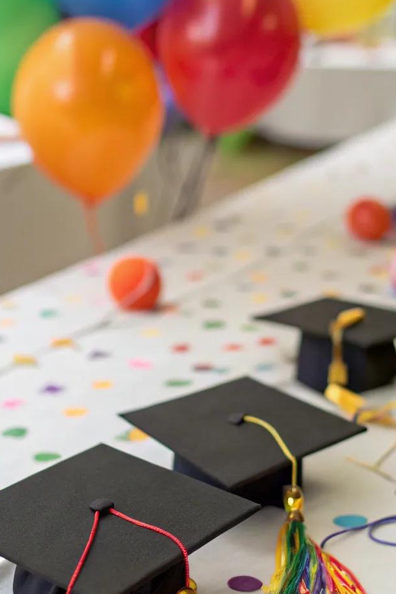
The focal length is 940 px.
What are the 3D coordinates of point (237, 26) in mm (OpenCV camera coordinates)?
(80, -544, 1881)

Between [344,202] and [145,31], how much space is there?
652 mm

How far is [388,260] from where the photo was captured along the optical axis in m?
1.90

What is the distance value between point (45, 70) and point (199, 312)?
543mm

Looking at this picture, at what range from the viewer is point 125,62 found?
5.67 feet

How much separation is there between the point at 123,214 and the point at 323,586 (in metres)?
2.61

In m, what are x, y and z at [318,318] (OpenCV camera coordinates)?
(0.17, 0.03, 1.33)

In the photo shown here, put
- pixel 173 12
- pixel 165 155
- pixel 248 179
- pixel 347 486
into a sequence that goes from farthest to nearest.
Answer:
pixel 248 179, pixel 165 155, pixel 173 12, pixel 347 486

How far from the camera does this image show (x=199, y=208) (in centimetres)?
498

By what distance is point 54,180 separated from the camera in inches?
76.6

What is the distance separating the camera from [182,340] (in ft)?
4.83

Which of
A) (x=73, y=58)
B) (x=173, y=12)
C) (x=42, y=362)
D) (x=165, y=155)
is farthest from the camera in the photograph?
(x=165, y=155)

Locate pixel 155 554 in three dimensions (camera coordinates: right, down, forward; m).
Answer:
(-0.03, 0.20, 0.75)

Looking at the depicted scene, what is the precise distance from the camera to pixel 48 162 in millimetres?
1835

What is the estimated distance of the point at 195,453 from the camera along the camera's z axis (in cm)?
97

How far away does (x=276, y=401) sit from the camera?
3.61 feet

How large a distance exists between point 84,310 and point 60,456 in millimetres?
545

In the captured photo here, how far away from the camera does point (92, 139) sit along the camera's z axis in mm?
1749

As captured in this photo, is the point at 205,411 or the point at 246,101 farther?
the point at 246,101

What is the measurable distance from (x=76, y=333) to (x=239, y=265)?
49 centimetres

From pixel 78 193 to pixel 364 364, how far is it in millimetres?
851

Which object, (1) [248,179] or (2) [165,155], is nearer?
(2) [165,155]
